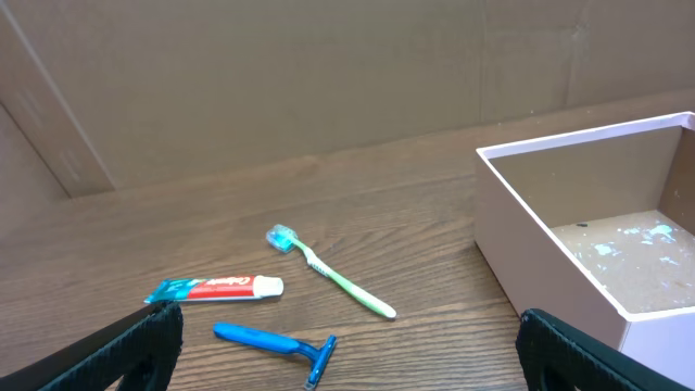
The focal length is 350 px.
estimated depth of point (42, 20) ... 0.491 m
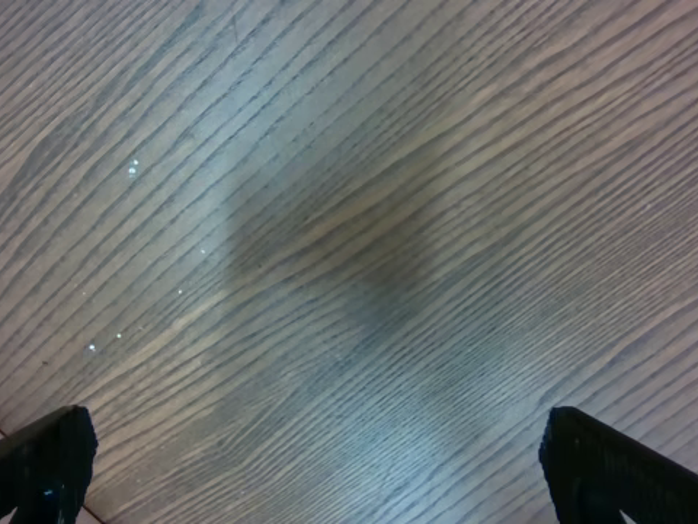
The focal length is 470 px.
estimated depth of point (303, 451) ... 0.284 m
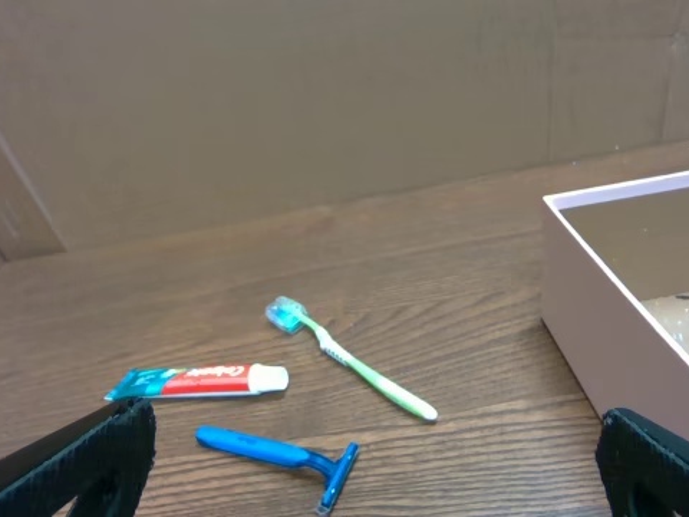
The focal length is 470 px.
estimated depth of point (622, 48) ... 0.521 m
